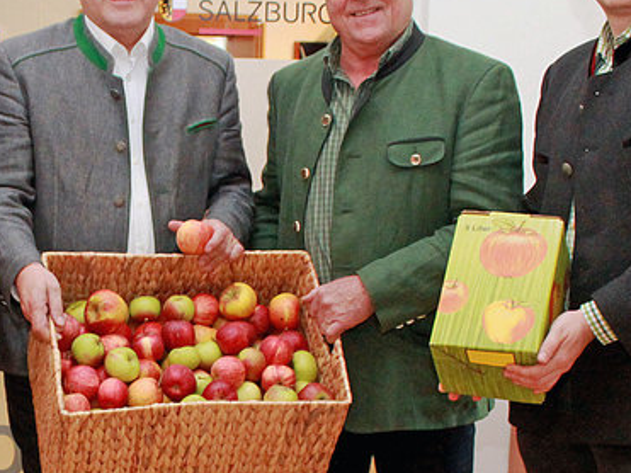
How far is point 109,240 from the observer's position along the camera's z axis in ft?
6.17

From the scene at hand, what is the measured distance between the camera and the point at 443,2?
2.73m

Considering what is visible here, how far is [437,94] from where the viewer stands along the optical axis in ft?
6.01

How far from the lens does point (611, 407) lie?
5.25 ft

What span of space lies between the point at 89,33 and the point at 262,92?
1.05m

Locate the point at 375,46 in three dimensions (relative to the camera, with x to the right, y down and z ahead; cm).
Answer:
(13, -41, 186)

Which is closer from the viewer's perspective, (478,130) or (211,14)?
(478,130)

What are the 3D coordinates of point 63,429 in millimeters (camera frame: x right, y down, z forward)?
(-417, 319, 1449)

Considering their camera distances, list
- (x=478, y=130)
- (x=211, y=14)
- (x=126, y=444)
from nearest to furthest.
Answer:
(x=126, y=444) < (x=478, y=130) < (x=211, y=14)

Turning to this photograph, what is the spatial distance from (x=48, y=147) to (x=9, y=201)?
15 cm

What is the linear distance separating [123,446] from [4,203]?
595 mm

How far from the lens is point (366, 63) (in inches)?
75.7

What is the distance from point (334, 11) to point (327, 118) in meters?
0.23

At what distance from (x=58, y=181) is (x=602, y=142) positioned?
43.3 inches

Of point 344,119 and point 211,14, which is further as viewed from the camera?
point 211,14

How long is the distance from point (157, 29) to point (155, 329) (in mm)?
710

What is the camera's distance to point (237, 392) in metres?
1.67

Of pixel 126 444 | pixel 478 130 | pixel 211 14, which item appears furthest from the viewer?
pixel 211 14

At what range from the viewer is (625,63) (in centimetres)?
162

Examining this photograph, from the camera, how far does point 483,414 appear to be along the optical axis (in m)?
1.94

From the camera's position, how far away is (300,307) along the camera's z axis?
1.83 meters

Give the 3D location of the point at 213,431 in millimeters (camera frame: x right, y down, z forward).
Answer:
(-176, 334, 1520)

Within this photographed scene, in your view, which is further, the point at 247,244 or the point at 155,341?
the point at 247,244
